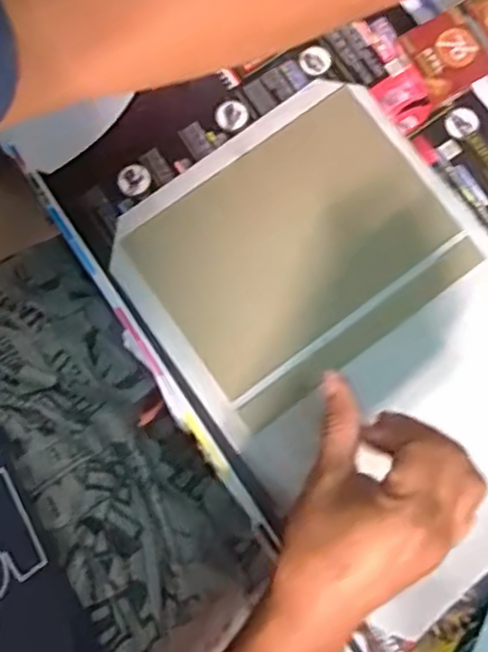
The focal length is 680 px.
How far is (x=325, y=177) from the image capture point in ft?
1.639

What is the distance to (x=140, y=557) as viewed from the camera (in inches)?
20.40

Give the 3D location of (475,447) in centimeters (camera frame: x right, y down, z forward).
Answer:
(16.3, 8.3, 48.3)

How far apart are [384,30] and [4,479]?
42.0cm

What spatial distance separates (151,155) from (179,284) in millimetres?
102

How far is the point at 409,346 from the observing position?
48.5 cm

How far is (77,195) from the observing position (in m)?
0.520

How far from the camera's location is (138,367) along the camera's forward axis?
57.4cm

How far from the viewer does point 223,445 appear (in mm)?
494

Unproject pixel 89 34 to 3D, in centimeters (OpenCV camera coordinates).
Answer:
(-5.9, -11.1, 25.3)

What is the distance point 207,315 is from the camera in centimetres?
51.2

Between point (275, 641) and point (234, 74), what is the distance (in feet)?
1.250

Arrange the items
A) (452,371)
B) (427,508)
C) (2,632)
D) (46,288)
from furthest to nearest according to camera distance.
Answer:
(46,288) > (452,371) > (2,632) > (427,508)

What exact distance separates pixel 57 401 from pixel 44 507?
7.8 centimetres

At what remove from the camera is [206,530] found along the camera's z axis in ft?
1.753

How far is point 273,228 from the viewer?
1.666ft

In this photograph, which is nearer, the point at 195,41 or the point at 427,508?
the point at 195,41

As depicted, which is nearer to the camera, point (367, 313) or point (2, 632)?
point (2, 632)

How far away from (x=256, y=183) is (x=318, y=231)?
59 mm

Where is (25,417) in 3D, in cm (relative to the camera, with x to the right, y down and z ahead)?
(-15.7, 6.3, 51.9)

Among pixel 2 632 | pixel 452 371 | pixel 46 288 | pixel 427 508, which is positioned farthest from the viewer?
pixel 46 288

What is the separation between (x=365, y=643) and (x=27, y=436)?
0.271 metres

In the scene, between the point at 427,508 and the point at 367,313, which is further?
the point at 367,313
